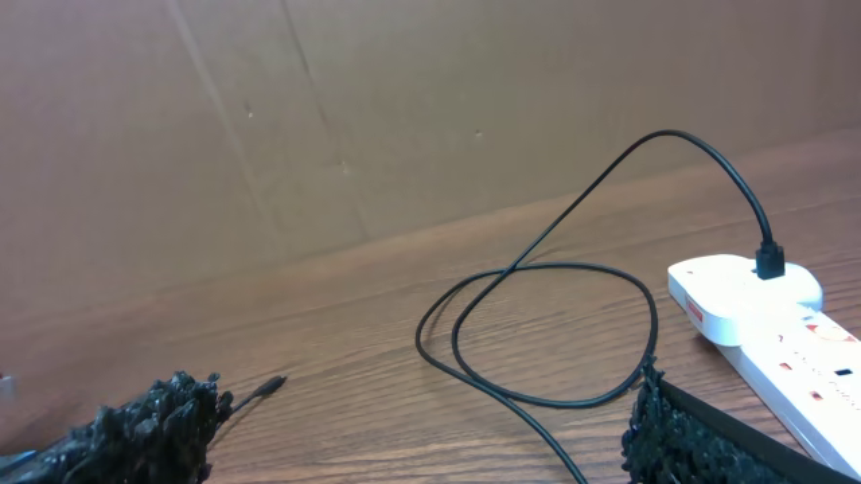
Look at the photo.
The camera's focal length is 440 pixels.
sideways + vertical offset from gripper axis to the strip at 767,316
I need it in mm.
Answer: right: 207 mm; down: 80 mm
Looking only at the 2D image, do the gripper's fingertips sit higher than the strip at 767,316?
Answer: nope
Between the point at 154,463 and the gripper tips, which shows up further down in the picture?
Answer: the point at 154,463
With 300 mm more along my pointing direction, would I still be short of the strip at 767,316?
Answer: nope
